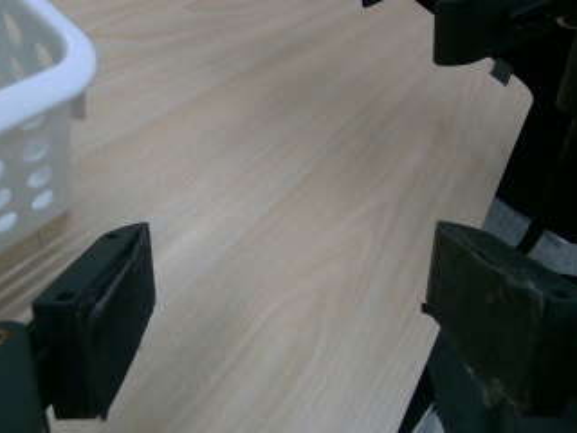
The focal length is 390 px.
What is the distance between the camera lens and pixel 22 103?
8.8 centimetres

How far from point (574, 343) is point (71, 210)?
0.568ft

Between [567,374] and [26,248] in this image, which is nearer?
[567,374]

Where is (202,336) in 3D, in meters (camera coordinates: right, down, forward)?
(-0.036, 0.050, 0.160)

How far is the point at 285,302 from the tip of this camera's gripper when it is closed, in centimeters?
7.7

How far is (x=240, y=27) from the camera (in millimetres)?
289

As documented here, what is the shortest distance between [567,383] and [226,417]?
4.65 inches

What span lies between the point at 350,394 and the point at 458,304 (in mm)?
106

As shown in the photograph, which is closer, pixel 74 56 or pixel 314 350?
pixel 74 56

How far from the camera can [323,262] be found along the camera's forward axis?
0.20 metres

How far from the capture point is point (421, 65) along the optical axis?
0.37 metres

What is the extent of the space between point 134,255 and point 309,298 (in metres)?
0.12

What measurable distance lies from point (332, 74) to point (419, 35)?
15.9 centimetres

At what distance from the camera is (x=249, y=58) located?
0.27 m

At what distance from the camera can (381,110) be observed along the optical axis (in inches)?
11.85

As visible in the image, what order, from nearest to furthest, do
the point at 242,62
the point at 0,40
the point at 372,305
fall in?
the point at 0,40 → the point at 372,305 → the point at 242,62

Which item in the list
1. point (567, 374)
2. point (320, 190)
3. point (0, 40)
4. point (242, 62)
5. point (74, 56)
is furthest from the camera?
point (242, 62)

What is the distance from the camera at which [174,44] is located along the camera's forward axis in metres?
0.25

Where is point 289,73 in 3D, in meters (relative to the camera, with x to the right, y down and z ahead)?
(0.000, -0.103, 0.282)

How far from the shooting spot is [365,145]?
0.27m

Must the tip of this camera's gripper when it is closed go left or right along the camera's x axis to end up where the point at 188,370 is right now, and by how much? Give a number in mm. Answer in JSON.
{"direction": "left", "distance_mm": 41}

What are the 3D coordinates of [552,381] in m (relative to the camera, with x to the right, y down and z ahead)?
(0.042, 0.027, 0.066)

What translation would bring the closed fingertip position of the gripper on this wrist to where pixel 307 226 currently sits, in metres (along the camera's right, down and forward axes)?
(0.008, -0.002, 0.100)

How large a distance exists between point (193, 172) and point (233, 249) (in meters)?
0.05

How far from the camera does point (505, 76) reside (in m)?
0.42

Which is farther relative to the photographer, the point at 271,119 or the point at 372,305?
the point at 271,119

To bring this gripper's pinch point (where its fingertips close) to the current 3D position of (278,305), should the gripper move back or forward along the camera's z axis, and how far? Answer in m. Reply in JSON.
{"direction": "forward", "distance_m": 0.068}
